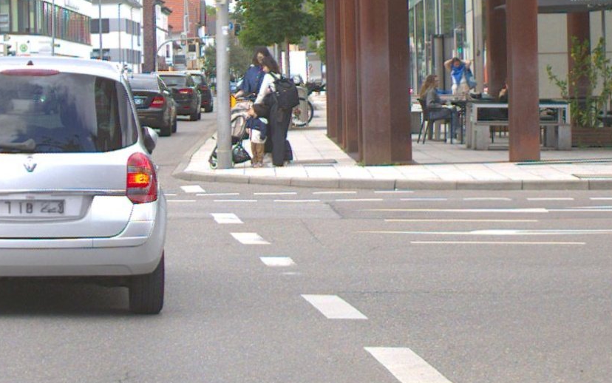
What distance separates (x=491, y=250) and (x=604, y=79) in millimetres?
29236

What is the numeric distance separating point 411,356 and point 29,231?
249 centimetres

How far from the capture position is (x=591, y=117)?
136 ft

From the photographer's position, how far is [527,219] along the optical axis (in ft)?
81.5

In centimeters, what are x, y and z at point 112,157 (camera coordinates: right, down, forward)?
(-112, -20, 1464)

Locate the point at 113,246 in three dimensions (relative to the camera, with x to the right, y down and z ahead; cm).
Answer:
(-111, 32, 1457)

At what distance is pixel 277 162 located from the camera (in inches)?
1385

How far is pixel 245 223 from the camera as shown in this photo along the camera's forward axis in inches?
946

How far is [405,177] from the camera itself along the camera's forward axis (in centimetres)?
3086

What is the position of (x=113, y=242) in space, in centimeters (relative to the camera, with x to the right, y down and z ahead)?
(-111, 29, 1457)

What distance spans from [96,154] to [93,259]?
603 millimetres

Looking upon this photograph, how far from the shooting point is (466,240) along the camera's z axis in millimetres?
21598

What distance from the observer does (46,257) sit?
14.5 meters

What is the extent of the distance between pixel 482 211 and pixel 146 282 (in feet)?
37.4

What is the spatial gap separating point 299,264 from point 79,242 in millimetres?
4910

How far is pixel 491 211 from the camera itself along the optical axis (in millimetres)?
25926

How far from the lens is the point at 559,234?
74.3ft

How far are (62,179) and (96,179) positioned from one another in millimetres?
197
